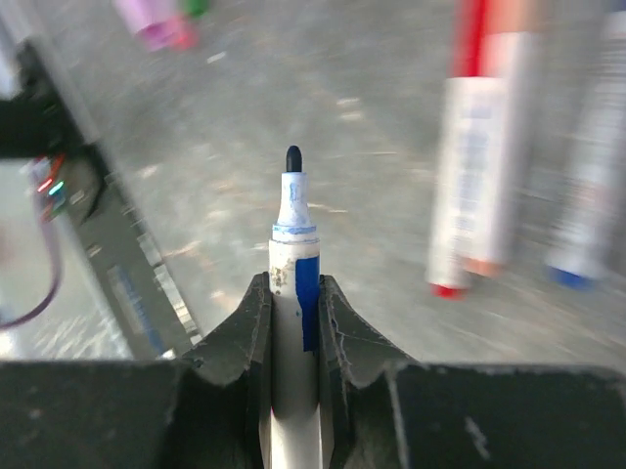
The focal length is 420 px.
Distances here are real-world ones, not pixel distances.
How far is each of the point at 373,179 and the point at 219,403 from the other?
17.4 centimetres

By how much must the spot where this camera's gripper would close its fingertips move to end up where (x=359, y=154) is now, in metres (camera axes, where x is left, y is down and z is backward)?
(-0.028, -0.057, -0.062)

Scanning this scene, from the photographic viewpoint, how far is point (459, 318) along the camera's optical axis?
0.636 feet

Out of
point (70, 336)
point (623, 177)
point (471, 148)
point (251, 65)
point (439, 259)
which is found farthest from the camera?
point (70, 336)

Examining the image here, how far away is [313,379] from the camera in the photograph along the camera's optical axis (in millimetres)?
118

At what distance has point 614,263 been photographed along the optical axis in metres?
0.153

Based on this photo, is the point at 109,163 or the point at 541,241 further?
the point at 109,163

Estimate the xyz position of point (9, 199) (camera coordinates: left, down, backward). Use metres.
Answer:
(0.406, -0.046, -0.551)

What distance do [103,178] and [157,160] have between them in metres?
0.091

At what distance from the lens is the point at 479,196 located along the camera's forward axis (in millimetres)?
177

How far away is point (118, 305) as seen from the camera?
40.1 cm

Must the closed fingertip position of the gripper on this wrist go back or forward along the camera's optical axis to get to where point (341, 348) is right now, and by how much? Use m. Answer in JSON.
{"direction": "back", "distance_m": 0.066}

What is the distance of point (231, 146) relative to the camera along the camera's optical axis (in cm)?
26.8

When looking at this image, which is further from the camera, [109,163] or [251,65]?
[109,163]

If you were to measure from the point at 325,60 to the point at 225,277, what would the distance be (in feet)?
0.519

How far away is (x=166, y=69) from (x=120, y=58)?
65mm

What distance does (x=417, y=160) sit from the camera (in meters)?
0.193

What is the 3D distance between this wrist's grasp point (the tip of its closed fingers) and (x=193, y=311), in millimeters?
204

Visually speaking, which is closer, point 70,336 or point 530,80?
point 530,80

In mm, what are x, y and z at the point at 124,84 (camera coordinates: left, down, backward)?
(151, -120, -334)

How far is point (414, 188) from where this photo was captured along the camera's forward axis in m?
0.196

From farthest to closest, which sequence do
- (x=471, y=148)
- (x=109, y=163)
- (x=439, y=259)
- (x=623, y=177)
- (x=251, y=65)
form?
(x=109, y=163) → (x=251, y=65) → (x=439, y=259) → (x=471, y=148) → (x=623, y=177)

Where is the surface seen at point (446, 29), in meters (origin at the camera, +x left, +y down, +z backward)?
(-0.055, -0.085, -0.176)

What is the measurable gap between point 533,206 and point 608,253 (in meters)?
0.030

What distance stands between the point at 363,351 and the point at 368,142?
14.4 centimetres

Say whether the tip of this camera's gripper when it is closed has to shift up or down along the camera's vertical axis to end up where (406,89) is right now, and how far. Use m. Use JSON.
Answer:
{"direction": "up", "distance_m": 0.082}

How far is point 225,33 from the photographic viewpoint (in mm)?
255
